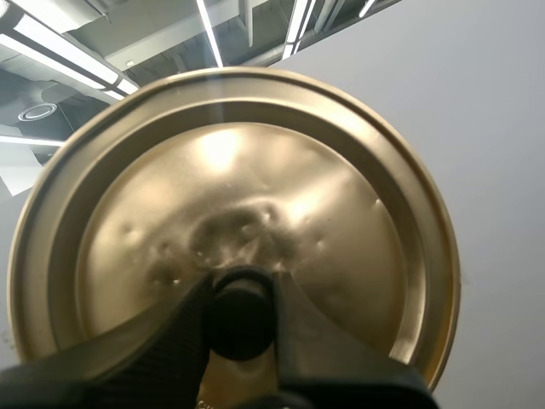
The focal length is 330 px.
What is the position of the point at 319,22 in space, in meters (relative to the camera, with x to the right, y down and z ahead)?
(0.292, -1.197, 2.230)

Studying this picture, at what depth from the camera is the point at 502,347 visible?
0.42 m

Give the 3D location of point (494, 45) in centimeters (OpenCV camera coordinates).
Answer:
(25.2, -17.9, 38.1)

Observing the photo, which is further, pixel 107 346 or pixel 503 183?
pixel 503 183

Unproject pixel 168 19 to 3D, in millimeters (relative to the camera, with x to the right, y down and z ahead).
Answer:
(-778, -1296, 2364)

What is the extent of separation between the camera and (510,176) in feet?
1.30

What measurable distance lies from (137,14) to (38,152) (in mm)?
1108

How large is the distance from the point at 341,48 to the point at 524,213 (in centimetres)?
29.7

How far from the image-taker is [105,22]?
7.038ft

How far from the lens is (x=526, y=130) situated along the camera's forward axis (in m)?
0.39

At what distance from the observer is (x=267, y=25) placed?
9.274 ft

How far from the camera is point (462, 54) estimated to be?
38.0cm

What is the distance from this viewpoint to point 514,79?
1.262 feet

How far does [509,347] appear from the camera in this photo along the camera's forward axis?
42.4 centimetres

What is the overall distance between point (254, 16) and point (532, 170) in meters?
2.90

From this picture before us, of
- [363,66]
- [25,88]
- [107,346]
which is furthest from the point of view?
[25,88]

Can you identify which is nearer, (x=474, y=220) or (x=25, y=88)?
(x=474, y=220)

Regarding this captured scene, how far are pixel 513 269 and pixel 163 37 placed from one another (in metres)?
2.75

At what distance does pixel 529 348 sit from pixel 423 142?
306 mm

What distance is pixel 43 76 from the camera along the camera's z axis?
1849 millimetres

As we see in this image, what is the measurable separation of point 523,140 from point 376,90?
0.618 ft

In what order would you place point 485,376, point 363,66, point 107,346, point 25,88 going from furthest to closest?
1. point 25,88
2. point 485,376
3. point 363,66
4. point 107,346
